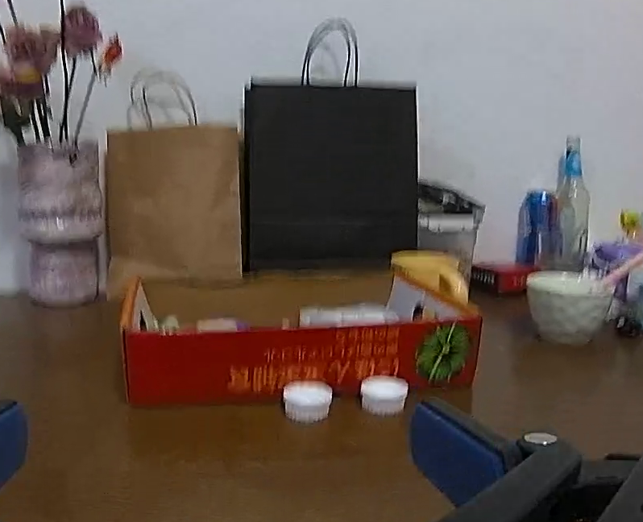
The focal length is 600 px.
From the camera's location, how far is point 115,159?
2.909 feet

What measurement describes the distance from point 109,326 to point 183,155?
11.64 inches

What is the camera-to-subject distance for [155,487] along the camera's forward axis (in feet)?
1.203

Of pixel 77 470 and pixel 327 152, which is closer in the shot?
pixel 77 470

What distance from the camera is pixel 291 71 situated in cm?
94.9

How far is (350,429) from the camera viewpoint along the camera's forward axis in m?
0.474

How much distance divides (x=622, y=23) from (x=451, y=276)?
733mm

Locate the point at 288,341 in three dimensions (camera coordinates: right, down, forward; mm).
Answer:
(-27, 68, 511)

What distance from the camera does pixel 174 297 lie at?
0.710 m

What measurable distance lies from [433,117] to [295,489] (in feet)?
2.543

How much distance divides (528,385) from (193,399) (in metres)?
0.328

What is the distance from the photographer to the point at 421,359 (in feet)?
1.797

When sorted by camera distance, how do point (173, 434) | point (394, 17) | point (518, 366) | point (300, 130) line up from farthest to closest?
point (394, 17) → point (300, 130) → point (518, 366) → point (173, 434)

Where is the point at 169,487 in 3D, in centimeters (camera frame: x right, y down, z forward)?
(-9.6, 15.1, 36.8)

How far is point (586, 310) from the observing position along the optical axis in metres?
0.682

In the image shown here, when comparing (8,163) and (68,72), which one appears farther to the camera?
(8,163)

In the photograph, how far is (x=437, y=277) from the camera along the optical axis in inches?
30.91
